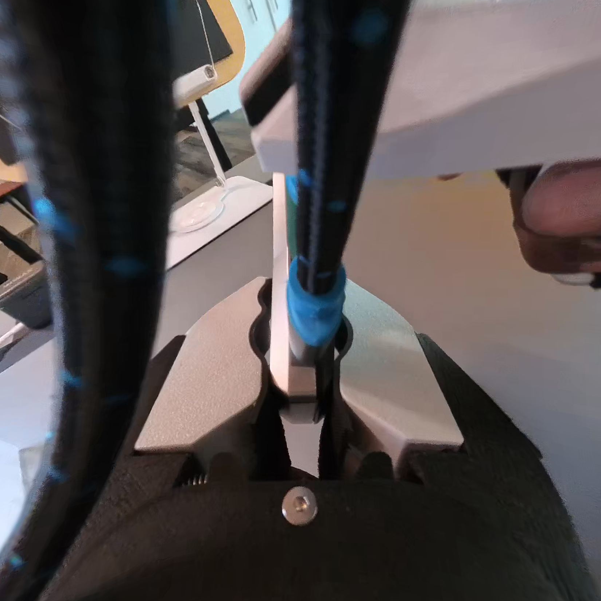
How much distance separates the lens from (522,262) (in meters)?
0.230

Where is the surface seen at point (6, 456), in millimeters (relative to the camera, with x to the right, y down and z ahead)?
(-246, 131, 248)

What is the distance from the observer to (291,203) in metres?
0.091

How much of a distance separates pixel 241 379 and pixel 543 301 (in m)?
0.224

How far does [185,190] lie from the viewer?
2744 mm

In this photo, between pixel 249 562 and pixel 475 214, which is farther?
pixel 475 214

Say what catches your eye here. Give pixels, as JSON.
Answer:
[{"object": "switch", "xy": [282, 332]}]

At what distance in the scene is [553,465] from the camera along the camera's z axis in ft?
0.474

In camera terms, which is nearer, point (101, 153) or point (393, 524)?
point (101, 153)

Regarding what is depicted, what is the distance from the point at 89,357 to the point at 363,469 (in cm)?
5.1

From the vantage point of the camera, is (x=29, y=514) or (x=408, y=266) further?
(x=408, y=266)

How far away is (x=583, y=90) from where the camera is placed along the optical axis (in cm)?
3.2

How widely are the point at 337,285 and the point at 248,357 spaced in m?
0.036

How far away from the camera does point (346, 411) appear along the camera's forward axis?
0.070 meters

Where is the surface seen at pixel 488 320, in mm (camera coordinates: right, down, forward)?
(134, 14, 207)

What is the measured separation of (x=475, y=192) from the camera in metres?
0.305

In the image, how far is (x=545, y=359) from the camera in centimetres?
17.8
